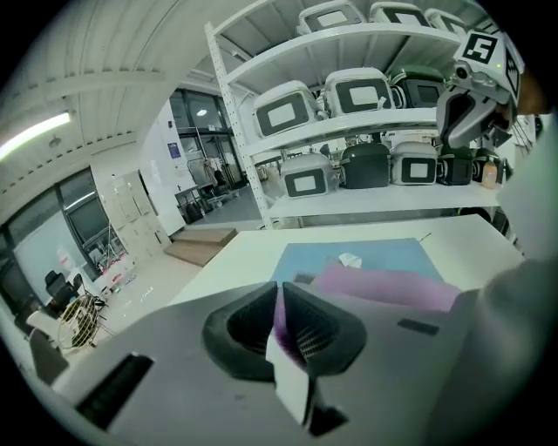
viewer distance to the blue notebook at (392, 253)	144mm
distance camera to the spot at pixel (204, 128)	3745mm
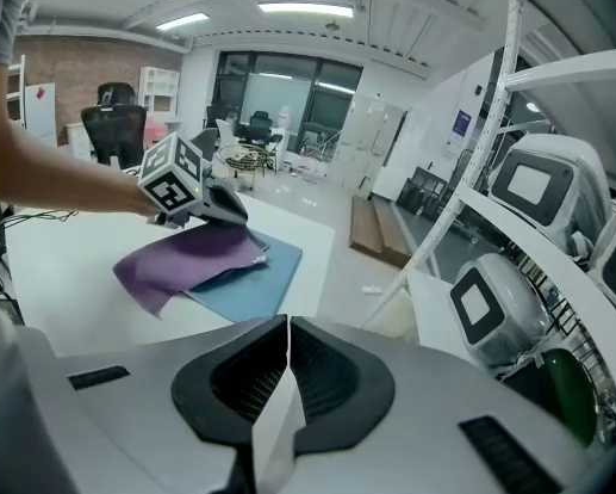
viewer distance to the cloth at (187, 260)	258mm
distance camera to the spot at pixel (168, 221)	226mm
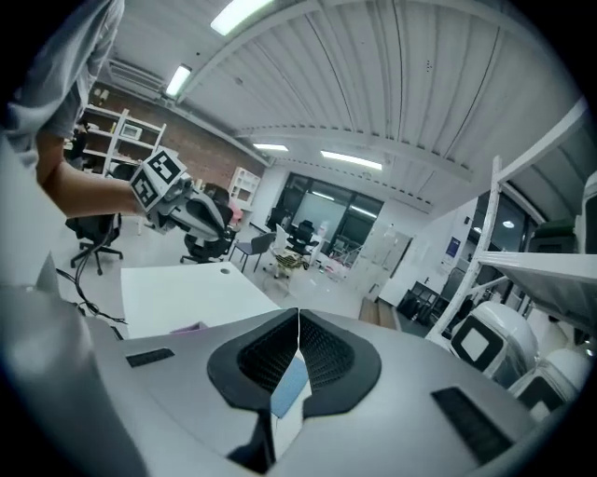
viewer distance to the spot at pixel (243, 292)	655mm
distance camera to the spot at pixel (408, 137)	1414mm
